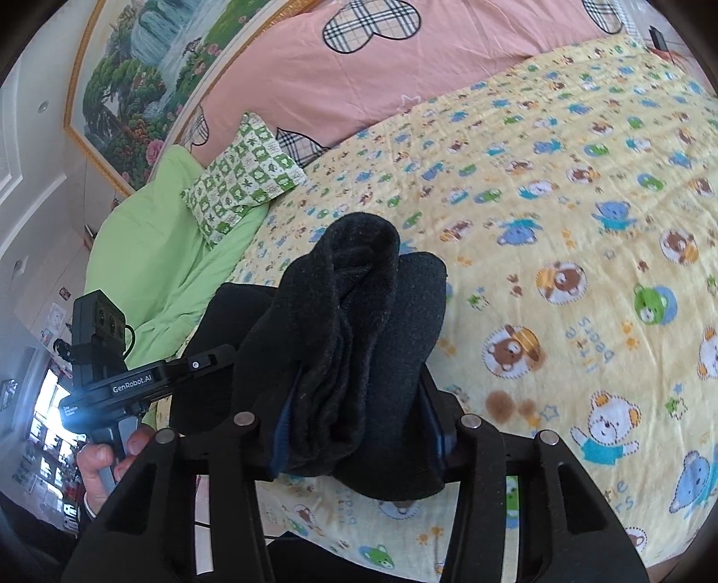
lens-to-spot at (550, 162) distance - 202 mm.
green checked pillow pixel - (242, 180)
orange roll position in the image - Not in frame.
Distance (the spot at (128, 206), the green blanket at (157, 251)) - 278 mm.
